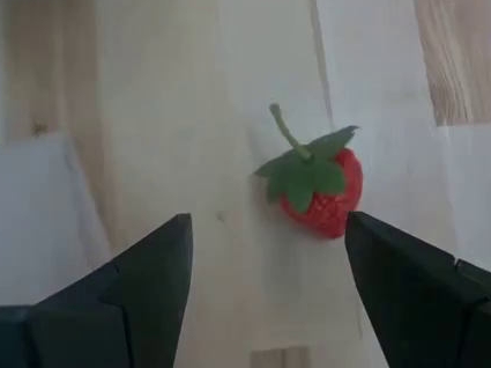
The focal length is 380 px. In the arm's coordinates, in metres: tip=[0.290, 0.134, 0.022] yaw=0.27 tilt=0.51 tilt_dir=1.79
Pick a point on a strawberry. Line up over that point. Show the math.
Strawberry: pixel (318, 188)
Going straight down, the gripper lands at: (258, 224)
Offset right in the image ≈ 0.020 m
Offset up in the image ≈ 0.013 m
Image right, in the arm's axes = (cos(yaw), sin(yaw)) = (cos(0.27), sin(0.27)) = (0.964, 0.267)
Image up, in the arm's axes = (-sin(yaw), cos(yaw)) = (-0.267, 0.964)
Move = offset right * image right + offset up * image up = 0.020 * (0.964, 0.267) + 0.013 * (-0.267, 0.964) = (0.016, 0.018) m
Goal = tip + move = (0.290, 0.134) + (0.016, 0.018) = (0.306, 0.152) m
Length of the move = sqrt(0.016^2 + 0.018^2) = 0.024 m
Lined up before the move (within 0.02 m)? 0.024 >= 0.02, so no
